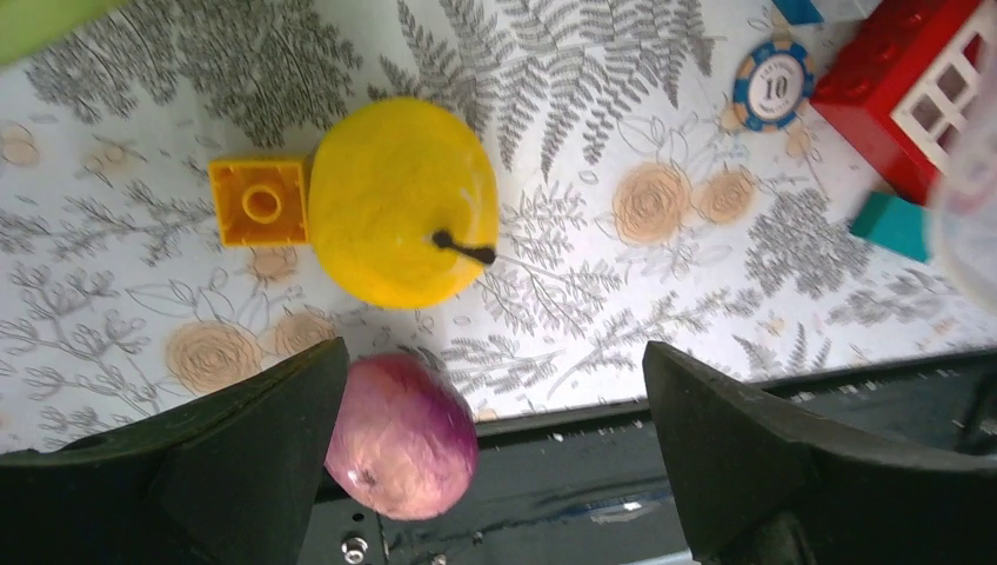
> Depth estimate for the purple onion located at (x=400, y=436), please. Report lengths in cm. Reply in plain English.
In camera coordinates, the purple onion located at (x=400, y=436) has a depth of 19.3 centimetres.
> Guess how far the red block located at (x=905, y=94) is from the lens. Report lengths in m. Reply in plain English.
In camera coordinates, the red block located at (x=905, y=94) has a depth of 0.210 metres.
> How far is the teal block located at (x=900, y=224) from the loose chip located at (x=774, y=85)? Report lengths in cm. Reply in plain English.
In the real scene, the teal block located at (x=900, y=224) and the loose chip located at (x=774, y=85) are separated by 11.1 centimetres, point to point.
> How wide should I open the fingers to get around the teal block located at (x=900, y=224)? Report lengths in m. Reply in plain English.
The real width of the teal block located at (x=900, y=224) is roughly 0.025 metres.
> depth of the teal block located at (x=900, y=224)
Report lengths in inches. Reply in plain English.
Looking through the camera, the teal block located at (x=900, y=224) is about 10.4 inches away.
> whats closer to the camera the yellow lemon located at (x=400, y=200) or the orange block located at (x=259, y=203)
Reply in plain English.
Of the two, the yellow lemon located at (x=400, y=200) and the orange block located at (x=259, y=203), the one nearest the camera is the yellow lemon.
